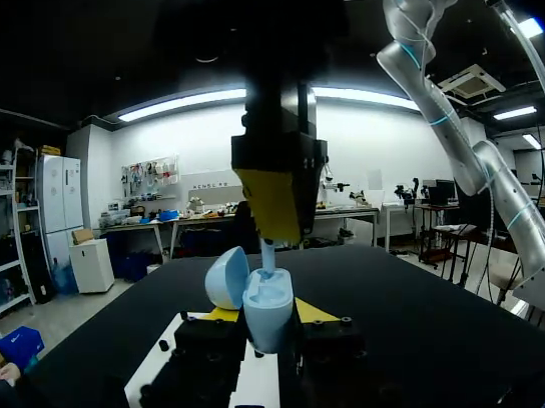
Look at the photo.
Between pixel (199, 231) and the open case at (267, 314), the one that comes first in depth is the open case at (267, 314).
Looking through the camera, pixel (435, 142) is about 3.17m away.
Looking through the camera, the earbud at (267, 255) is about 0.12m away.
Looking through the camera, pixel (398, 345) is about 0.18m away.
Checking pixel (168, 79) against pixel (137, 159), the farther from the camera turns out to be pixel (137, 159).
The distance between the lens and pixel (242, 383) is 0.15m.
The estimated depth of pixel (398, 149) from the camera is 3.14m.
